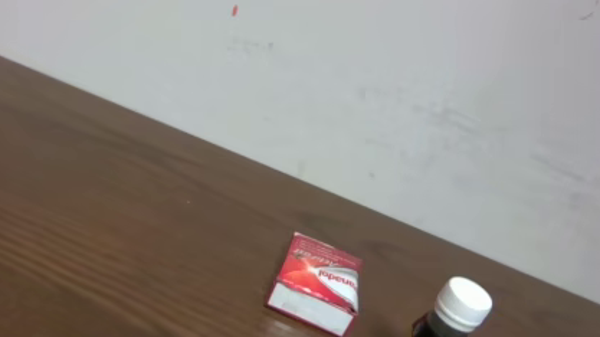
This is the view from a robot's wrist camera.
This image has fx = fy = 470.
To get the white cap at (464,300) out of the picture by the longest sideways route, do I slide it right or left?
Answer:
Left.
To fill a windowsill from end to end, which would you need a smaller number of, the red box at (317,285) or the white cap at (464,300)?
Answer:
The red box.
Which one could be packed into the other's tight-fitting case, the red box at (317,285) or the white cap at (464,300)?
Answer:
The white cap.
